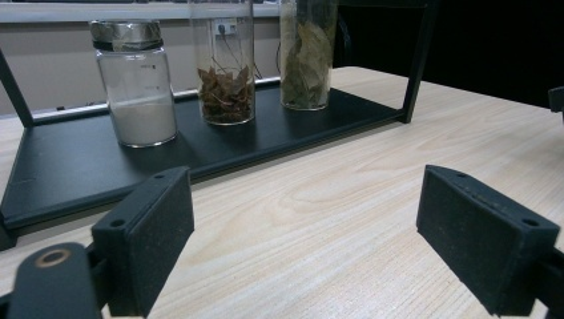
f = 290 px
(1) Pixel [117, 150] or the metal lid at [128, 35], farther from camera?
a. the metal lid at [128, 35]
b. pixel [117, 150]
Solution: b
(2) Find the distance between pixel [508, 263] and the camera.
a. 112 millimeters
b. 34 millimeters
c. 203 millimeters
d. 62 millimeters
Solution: d
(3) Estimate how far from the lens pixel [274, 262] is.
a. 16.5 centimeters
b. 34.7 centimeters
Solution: a
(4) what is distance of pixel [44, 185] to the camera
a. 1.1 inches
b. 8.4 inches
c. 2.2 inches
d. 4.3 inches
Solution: b
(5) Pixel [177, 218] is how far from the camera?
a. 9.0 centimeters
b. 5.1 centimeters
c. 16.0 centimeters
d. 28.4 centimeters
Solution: a
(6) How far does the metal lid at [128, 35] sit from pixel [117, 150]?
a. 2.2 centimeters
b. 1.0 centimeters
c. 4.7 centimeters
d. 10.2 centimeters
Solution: d
